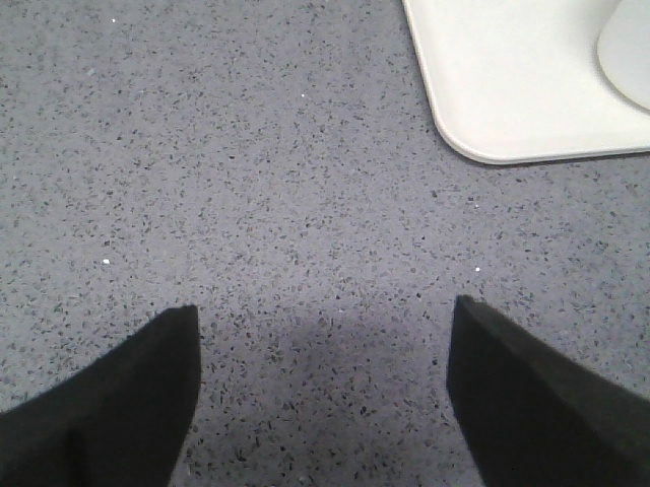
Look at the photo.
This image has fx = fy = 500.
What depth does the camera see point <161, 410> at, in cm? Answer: Roughly 9.0 cm from the viewpoint.
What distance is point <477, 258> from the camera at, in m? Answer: Looks like 0.260 m.
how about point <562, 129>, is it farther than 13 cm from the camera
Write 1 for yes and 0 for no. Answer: 1
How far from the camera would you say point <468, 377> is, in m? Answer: 0.105 m, roughly.
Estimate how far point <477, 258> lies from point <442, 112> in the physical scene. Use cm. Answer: About 9.0 cm.
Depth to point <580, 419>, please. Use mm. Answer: Approximately 69 mm.
